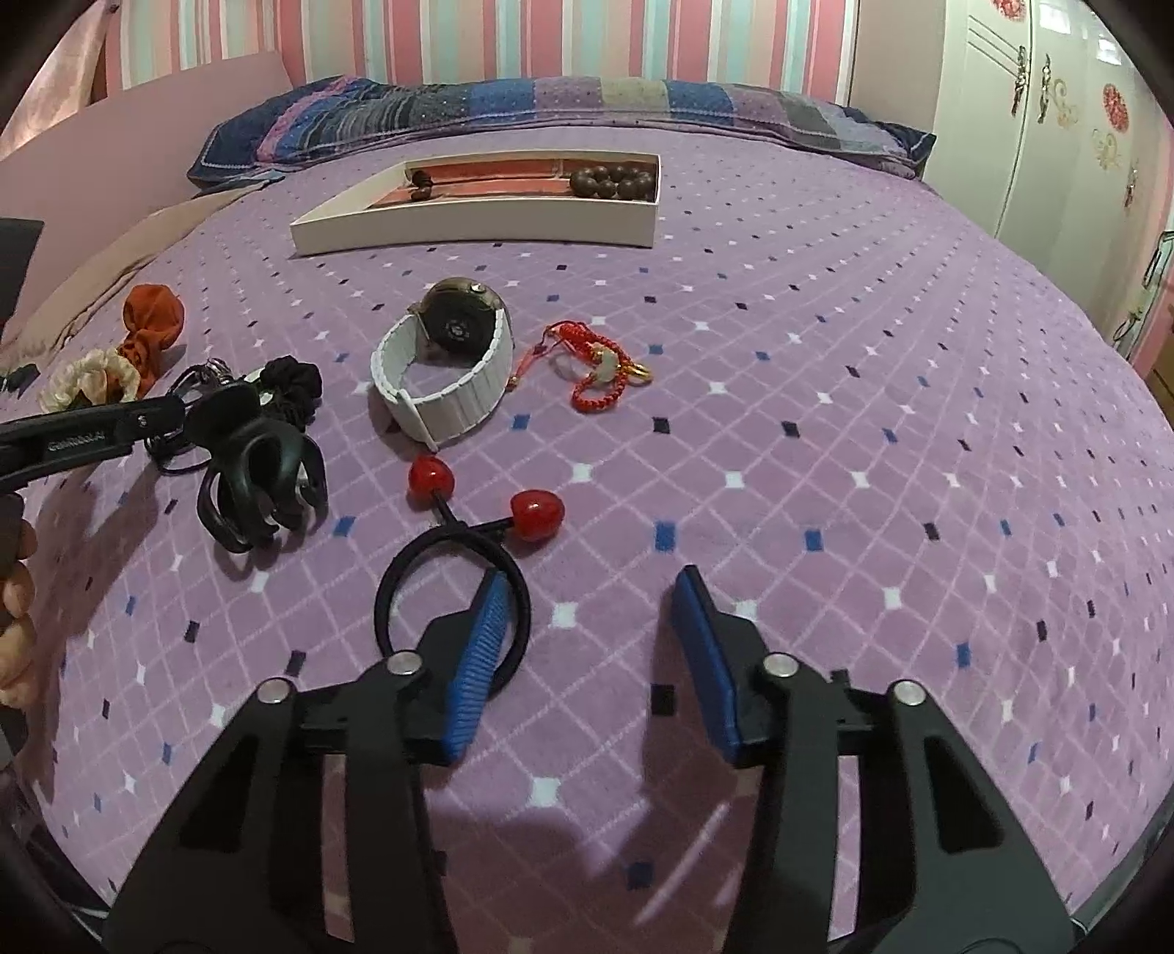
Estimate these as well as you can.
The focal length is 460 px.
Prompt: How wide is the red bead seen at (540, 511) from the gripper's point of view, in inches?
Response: My estimate is 0.6 inches.

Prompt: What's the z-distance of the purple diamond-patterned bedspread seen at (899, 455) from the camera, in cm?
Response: 16.3 centimetres or so.

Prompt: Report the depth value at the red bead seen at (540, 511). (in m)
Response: That's 0.131 metres.

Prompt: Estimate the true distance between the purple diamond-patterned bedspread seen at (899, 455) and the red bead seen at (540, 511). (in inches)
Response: Close to 6.1 inches.

